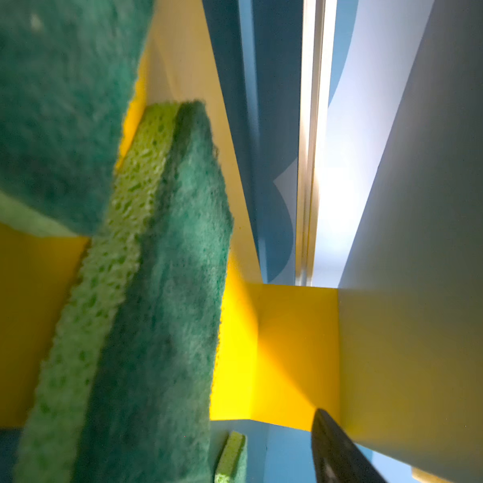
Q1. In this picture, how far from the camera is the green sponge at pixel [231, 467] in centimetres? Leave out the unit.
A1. 26

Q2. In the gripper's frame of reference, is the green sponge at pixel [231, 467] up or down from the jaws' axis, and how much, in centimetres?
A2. down by 19

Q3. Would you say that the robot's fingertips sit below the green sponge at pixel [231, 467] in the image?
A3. no

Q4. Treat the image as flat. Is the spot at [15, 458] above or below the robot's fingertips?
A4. below

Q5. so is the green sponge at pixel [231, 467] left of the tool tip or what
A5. no

